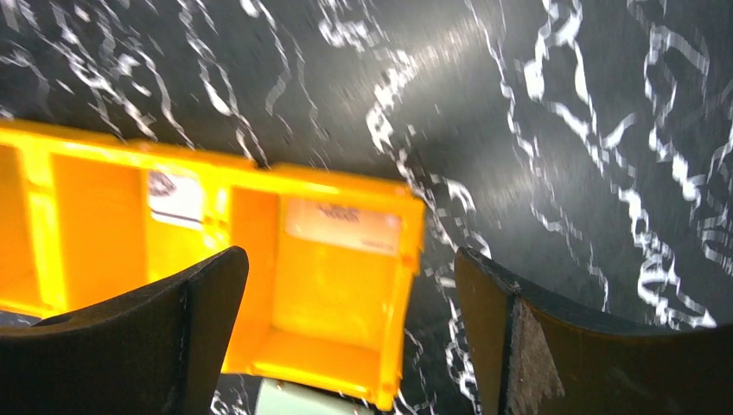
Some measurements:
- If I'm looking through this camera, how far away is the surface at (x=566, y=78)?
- 24.0 cm
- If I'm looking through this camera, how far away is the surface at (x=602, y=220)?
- 26.0 cm
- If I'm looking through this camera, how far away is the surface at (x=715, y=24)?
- 21.9 cm
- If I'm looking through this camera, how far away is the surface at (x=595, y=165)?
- 25.1 cm
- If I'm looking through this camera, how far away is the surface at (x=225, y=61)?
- 27.4 cm
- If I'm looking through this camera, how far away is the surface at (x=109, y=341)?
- 7.0 cm
